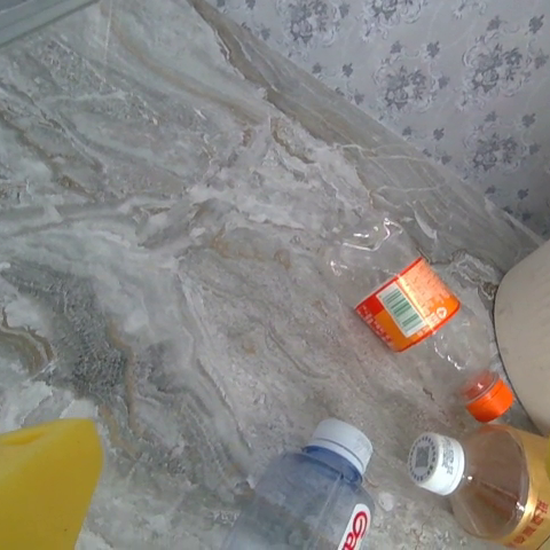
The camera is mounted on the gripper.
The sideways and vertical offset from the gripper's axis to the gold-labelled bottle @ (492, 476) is 9.5 cm to the right and 13.5 cm down.
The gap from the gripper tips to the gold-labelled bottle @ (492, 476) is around 19.7 cm.
